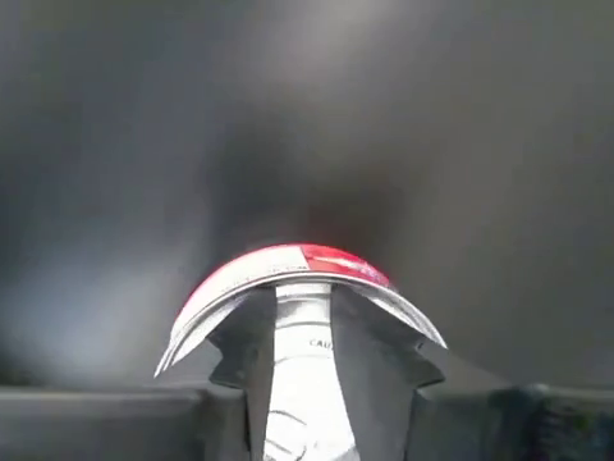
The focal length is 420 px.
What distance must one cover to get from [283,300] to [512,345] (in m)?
0.10

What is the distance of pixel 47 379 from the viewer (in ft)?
0.45

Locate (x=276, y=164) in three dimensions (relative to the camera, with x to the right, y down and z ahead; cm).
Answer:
(-0.9, -2.0, 12.6)

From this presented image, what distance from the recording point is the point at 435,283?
0.470 feet

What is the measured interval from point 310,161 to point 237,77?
0.106 ft

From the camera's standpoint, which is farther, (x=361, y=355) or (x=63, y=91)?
(x=63, y=91)

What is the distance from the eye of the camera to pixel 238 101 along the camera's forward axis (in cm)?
12.0

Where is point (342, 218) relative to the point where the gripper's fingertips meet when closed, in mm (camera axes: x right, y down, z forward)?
(11, -24, 23)

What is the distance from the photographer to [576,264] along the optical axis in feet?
0.48

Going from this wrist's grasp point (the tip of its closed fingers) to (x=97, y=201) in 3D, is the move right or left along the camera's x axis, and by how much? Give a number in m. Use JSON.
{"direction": "left", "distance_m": 0.064}

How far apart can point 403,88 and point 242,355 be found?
9.3cm

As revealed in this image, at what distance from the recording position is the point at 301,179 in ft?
0.42

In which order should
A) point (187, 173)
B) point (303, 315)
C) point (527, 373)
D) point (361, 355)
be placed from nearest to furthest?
point (361, 355)
point (303, 315)
point (187, 173)
point (527, 373)

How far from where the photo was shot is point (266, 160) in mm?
126

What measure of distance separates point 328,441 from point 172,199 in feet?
0.27

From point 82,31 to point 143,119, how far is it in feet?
0.09

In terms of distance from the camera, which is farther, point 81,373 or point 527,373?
point 527,373

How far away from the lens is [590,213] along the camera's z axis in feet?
0.47

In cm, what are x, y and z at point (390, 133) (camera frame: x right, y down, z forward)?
(2.5, -2.9, 12.8)

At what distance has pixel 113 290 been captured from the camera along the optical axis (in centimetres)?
13.0

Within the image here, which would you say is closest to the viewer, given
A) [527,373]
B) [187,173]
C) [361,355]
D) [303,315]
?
[361,355]

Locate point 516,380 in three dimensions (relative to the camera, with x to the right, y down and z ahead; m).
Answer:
(0.076, 0.055, 0.158)

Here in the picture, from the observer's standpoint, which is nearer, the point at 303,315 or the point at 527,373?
the point at 303,315

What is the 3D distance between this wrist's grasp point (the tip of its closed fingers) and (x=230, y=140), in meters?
0.05

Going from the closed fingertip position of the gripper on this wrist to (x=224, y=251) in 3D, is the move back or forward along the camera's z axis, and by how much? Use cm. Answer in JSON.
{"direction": "forward", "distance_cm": 2.2}

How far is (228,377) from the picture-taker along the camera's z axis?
5.9 centimetres

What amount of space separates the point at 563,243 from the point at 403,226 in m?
0.06
